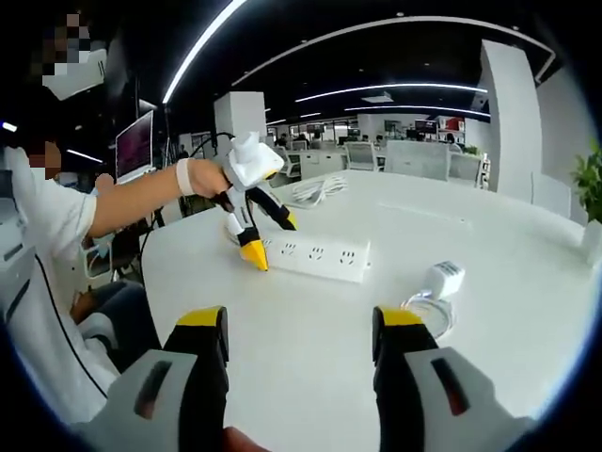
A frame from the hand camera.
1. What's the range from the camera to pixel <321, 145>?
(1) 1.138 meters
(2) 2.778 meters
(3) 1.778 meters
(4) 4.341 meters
(4)
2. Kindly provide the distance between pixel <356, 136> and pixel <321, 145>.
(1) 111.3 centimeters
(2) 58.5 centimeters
(1)
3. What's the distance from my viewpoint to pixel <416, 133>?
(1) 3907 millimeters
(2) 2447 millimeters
(1)
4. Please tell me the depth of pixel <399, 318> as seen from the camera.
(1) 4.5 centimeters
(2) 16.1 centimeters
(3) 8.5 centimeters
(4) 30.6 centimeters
(3)
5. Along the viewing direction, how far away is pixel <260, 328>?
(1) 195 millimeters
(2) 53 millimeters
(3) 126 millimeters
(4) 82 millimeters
(1)
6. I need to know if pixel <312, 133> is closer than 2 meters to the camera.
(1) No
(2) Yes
(1)
